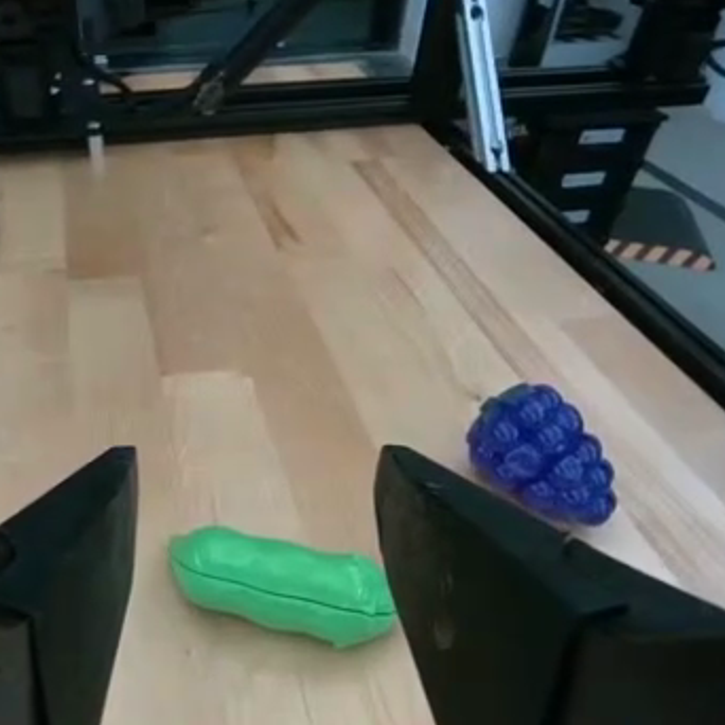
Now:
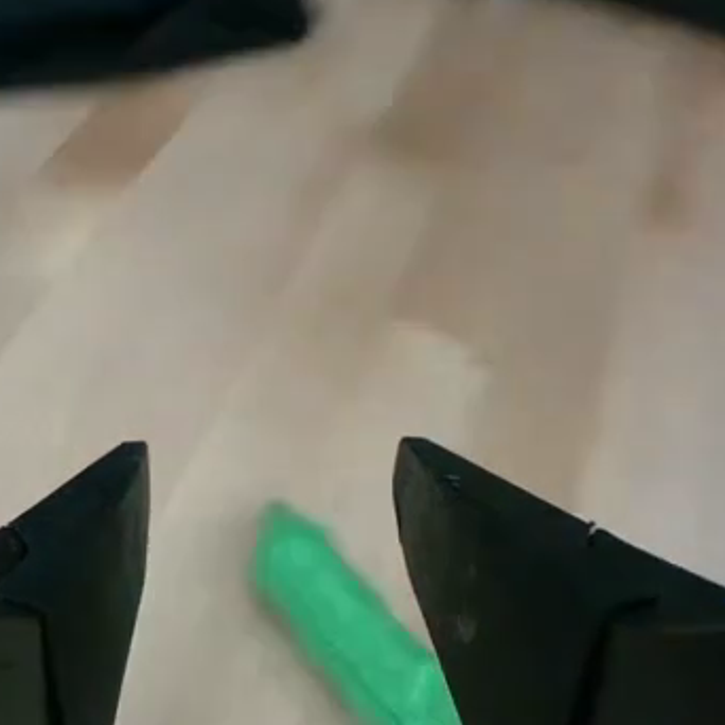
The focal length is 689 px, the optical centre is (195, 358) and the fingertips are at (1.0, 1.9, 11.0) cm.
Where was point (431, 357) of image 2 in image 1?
[204, 388]
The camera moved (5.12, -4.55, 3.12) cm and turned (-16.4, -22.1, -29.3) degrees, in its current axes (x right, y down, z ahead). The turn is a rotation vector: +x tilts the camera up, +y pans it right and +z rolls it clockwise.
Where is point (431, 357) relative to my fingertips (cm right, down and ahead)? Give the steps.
In image 1: (204, 388)
Lens distortion: small
Without the rotation = (204, 388) rotated by (16.4, 22.1, 29.3) degrees = (514, 262)
Disparity in y = 262 - 357 = -95 px
Pixels from centre = 262 - 358 = -96 px
Depth = (focal length * move down - pixels from centre * move ahead) / disparity = (689 * (-4.55) - (-96) * 3.12) / (-95) = (-3134.95 - (-299.52)) / (-95) = -2835.43 / (-95) = 29.8 cm
Right of the camera = (x - centre x) * depth / focal length = (431 - 195) * 29.8 / 689 = 10.2 cm
Down from the camera = (y - centre y) * depth / focal length = (357 - 358) * 29.8 / 689 = 0.0 cm
Offset = (right, down, depth) - fingertips = (10.2, 0.0, 29.8) - (1.0, 1.9, 11.0) = (9.2, -1.9, 18.8) cm
Would the fingertips close on that exact spot? no
